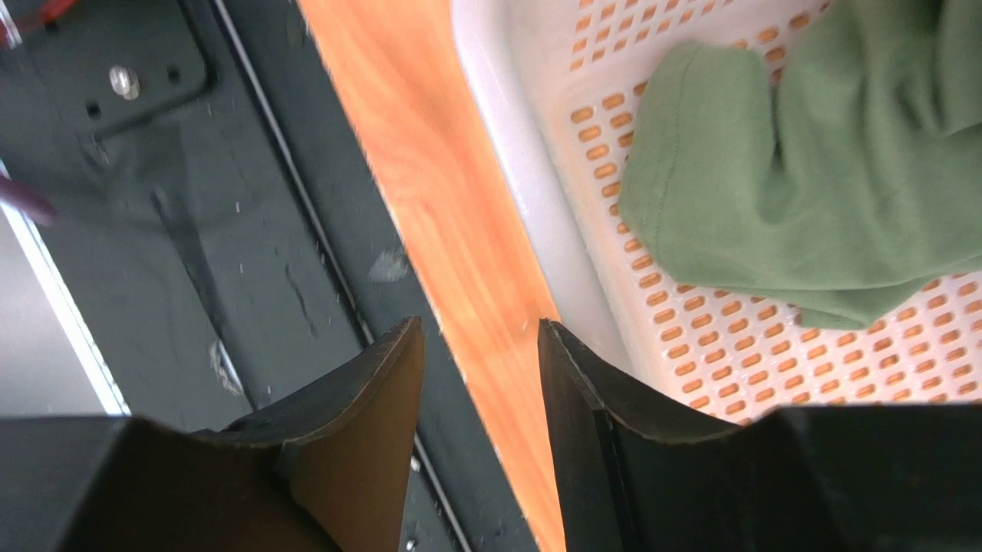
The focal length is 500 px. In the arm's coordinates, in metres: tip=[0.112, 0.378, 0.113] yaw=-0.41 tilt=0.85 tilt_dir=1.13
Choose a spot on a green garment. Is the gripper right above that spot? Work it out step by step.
Green garment: pixel (830, 148)
Spot straight below the gripper: (478, 303)
Offset right in the image ≈ 0.141 m
Offset up in the image ≈ 0.065 m
Image right, in the arm's axes = (cos(yaw), sin(yaw)) = (cos(-0.41), sin(-0.41)) = (0.917, -0.399)
Image up, in the arm's axes = (-sin(yaw), cos(yaw)) = (0.399, 0.917)
Move = offset right * image right + offset up * image up = 0.141 * (0.917, -0.399) + 0.065 * (0.399, 0.917) = (0.155, 0.003) m
Goal = tip + move = (0.112, 0.378) + (0.155, 0.003) = (0.267, 0.381) m
Distance to move = sqrt(0.155^2 + 0.003^2) = 0.155 m
Lined up (within 0.02 m)? 0.155 >= 0.02, so no
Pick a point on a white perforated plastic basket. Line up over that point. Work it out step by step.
White perforated plastic basket: pixel (677, 319)
Spot straight below the gripper: (478, 303)
Offset right in the image ≈ 0.096 m
Offset up in the image ≈ -0.008 m
Image right, in the arm's axes = (cos(yaw), sin(yaw)) = (cos(-0.41), sin(-0.41)) = (0.917, -0.399)
Image up, in the arm's axes = (-sin(yaw), cos(yaw)) = (0.399, 0.917)
Move = offset right * image right + offset up * image up = 0.096 * (0.917, -0.399) + (-0.008) * (0.399, 0.917) = (0.085, -0.046) m
Goal = tip + move = (0.112, 0.378) + (0.085, -0.046) = (0.197, 0.332) m
Distance to move = sqrt(0.085^2 + (-0.046)^2) = 0.097 m
Lined up to begin with (within 0.02 m)? 0.097 >= 0.02, so no
